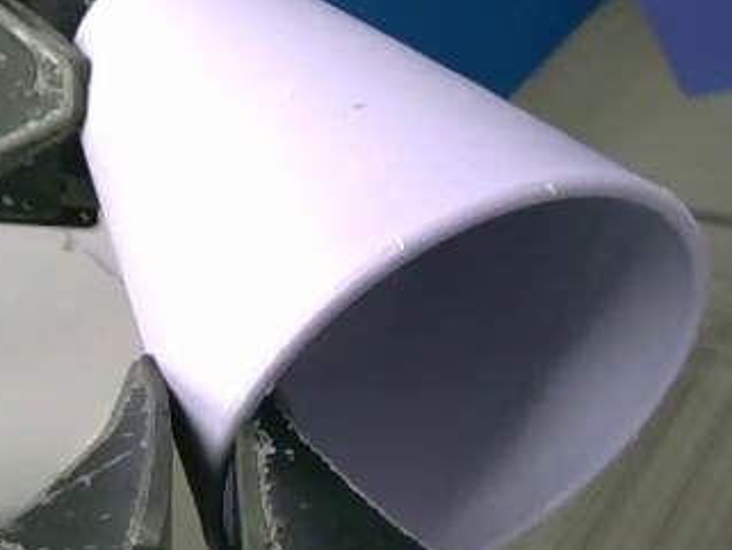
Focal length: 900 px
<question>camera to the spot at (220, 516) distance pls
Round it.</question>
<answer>approximately 8 centimetres</answer>
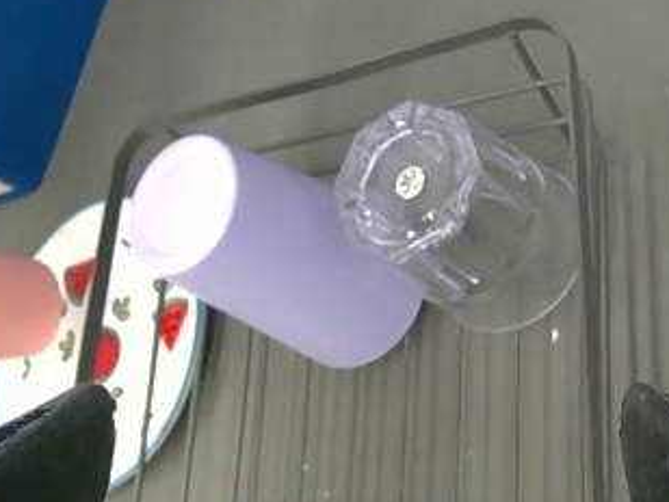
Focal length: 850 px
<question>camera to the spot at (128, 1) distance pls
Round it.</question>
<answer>approximately 71 centimetres</answer>
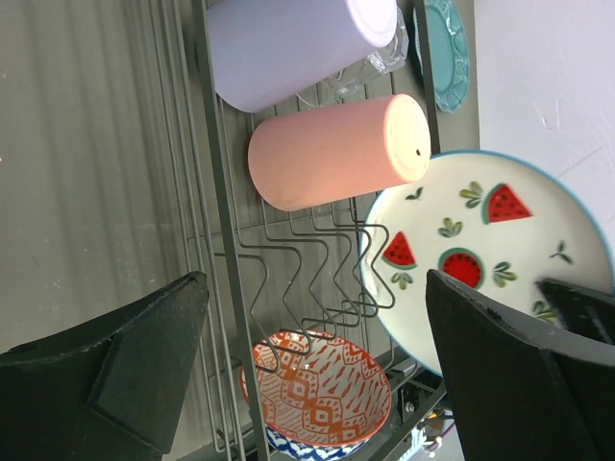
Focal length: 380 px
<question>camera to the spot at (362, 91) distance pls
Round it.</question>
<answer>approximately 47 centimetres</answer>
